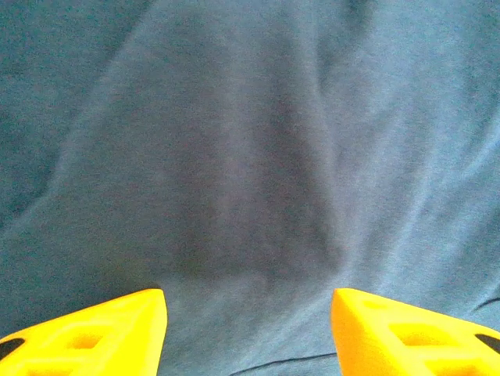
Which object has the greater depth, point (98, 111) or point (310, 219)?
I'd go with point (310, 219).
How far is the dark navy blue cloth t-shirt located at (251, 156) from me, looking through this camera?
It's about 9.4cm away.
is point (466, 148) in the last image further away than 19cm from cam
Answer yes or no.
No
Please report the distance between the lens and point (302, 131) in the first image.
Roughly 9.7cm from the viewpoint.
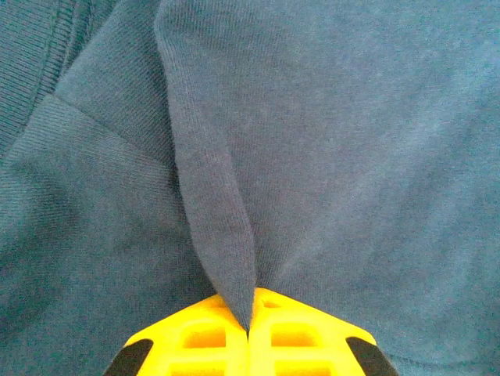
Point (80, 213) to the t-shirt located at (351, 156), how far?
Roughly 8.1cm in a straight line.
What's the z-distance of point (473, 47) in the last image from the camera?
9.8cm from the camera.
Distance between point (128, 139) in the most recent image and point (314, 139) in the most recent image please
approx 5.3cm
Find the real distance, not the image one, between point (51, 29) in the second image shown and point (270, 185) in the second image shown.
6.8cm or so.
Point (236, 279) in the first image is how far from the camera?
I'd estimate 10.4cm.
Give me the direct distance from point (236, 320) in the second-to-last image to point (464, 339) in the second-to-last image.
Close to 6.8cm.
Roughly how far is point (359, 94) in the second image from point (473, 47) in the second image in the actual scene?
My estimate is 4.3cm.
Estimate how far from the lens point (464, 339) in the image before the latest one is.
That's 6.1cm.
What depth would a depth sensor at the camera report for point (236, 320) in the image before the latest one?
10.8cm.
